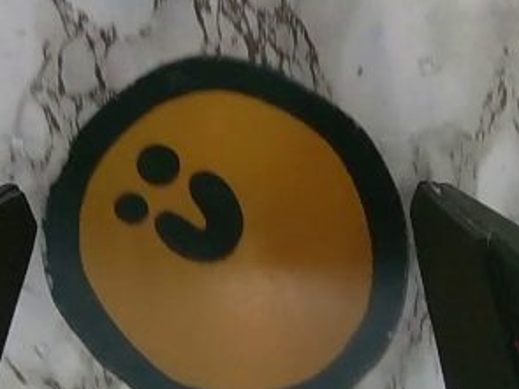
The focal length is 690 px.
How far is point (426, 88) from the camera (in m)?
0.147
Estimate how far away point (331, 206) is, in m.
0.154
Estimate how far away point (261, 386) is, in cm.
16.7
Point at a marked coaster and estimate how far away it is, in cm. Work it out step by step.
Location: (226, 236)
Opposite edges: (88, 125), (373, 363)
Span in the image = sqrt((373 - 88)^2 + (363 - 125)^2) = 371 px
Physical span: about 8.8 cm
Depth = focal length * physical span / span in the image = 690 * 8.8 / 371 = 16.4 cm
